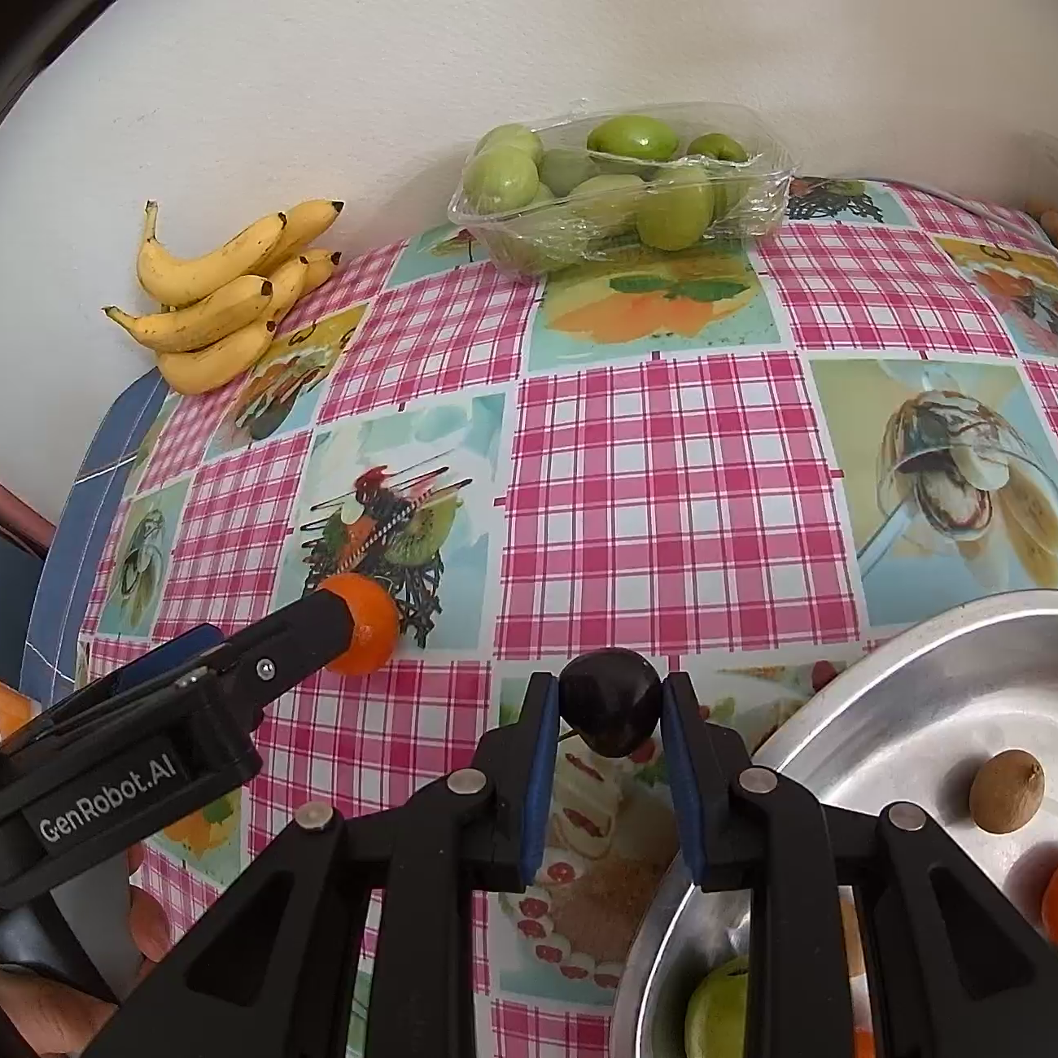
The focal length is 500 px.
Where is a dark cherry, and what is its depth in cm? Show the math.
Position in the image: (608, 688)
Edge pixels: (576, 658), (648, 737)
Span in the image = √((648 − 576)² + (737 − 658)²) = 107 px
Actual span ≈ 2.7 cm
Depth = focal length × actual span / span in the image = 500 × 2.7 / 107 = 12.6 cm
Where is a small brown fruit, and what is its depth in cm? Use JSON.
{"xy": [993, 791], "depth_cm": 10.0}
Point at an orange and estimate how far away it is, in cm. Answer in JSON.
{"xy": [373, 611], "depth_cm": 15.7}
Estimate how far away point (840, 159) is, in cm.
24.3
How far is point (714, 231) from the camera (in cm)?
21.5
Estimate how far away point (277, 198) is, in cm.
26.0
